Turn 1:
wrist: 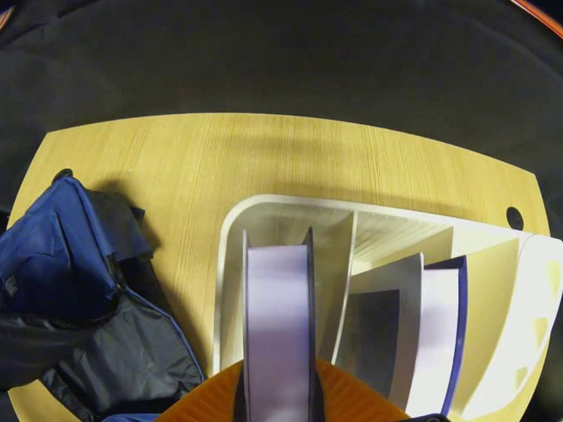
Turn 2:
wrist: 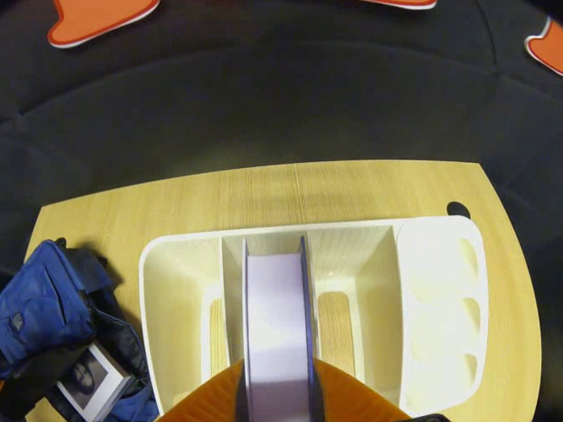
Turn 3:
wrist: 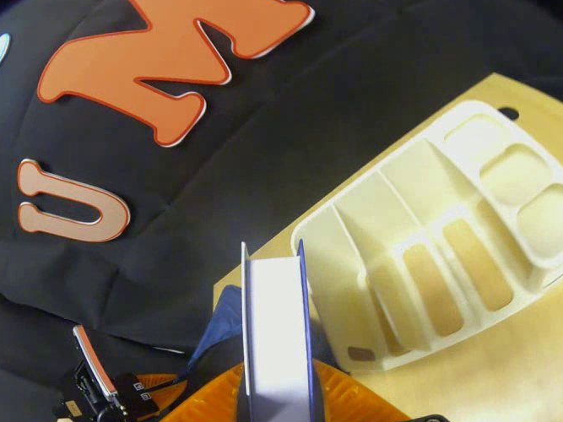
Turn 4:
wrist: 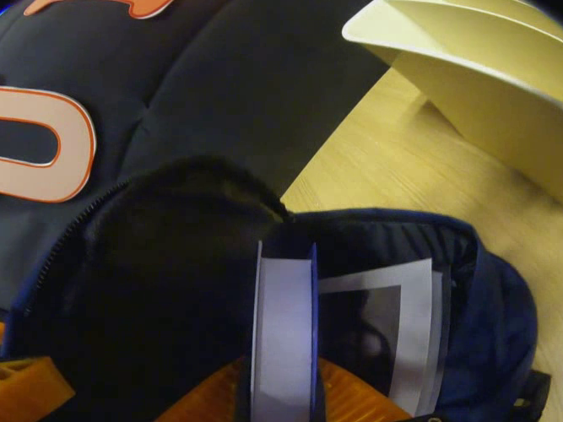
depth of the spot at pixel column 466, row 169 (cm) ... 23.8
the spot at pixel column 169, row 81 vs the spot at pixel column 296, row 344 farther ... spot at pixel column 169, row 81
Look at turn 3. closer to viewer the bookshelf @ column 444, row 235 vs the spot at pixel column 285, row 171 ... bookshelf @ column 444, row 235
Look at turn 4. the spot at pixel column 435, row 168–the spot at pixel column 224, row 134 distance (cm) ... 31.7
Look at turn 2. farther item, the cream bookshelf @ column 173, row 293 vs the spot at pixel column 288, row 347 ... cream bookshelf @ column 173, row 293
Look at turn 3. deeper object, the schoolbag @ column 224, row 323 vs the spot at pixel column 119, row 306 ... spot at pixel column 119, row 306
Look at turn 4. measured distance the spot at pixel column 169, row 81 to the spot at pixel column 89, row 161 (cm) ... 20.2
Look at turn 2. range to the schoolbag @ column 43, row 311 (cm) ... 27.6
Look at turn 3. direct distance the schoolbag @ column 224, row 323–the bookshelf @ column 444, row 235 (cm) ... 47.4
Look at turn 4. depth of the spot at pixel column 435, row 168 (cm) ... 27.5
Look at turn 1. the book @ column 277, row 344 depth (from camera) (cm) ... 11.2
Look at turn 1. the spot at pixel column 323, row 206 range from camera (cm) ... 17.3
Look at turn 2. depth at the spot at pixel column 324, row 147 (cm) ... 44.8
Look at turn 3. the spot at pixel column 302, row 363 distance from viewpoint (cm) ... 10.4
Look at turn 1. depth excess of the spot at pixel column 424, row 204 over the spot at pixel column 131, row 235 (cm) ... 9.4
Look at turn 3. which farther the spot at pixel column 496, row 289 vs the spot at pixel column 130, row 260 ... spot at pixel column 130, row 260
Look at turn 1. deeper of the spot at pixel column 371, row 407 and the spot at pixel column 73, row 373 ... spot at pixel column 73, row 373
